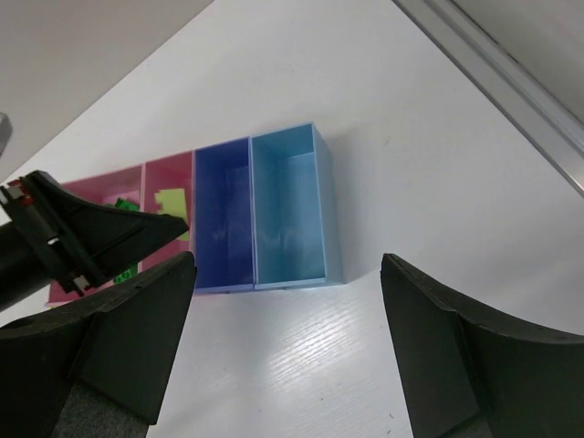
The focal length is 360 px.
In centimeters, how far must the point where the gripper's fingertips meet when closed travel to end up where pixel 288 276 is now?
27.4

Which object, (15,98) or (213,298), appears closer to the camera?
(213,298)

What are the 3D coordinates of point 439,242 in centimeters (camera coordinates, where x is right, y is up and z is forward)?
(14.6, -2.7, 37.3)

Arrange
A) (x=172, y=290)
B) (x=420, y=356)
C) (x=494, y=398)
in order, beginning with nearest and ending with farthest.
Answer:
(x=494, y=398) → (x=420, y=356) → (x=172, y=290)

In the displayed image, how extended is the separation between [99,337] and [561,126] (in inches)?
17.25

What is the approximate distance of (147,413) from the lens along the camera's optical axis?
0.348 ft

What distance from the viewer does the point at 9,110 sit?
1.832ft

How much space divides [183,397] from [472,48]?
537mm

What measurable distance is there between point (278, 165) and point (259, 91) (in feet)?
0.393

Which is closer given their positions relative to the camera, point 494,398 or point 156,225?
point 494,398

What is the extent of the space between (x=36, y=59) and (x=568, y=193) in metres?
0.697

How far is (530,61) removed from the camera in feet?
1.289

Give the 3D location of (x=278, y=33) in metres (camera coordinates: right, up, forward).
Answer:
(-0.030, 0.260, 0.505)

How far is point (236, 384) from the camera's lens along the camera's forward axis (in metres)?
0.414

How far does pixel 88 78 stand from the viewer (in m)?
0.579

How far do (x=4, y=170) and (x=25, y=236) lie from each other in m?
0.530

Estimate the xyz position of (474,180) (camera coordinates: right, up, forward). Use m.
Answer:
(0.184, 0.038, 0.374)

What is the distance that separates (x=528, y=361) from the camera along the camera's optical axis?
5.2 centimetres

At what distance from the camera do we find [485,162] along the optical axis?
0.374m

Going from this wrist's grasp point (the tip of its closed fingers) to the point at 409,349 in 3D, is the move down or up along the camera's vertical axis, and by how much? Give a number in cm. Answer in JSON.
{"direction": "down", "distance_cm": 2.2}

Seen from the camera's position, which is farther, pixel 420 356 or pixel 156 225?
pixel 156 225

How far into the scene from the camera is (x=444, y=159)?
1.278ft

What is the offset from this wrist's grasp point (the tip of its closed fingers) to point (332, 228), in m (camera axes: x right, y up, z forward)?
(0.041, 0.006, 0.234)

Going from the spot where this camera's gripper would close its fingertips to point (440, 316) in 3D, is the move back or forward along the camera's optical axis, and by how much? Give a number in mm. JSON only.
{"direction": "back", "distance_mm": 63}

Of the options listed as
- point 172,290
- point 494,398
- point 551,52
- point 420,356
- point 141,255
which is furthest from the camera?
point 551,52

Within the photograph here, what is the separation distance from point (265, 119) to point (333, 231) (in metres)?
0.192

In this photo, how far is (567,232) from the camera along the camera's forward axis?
33.6cm
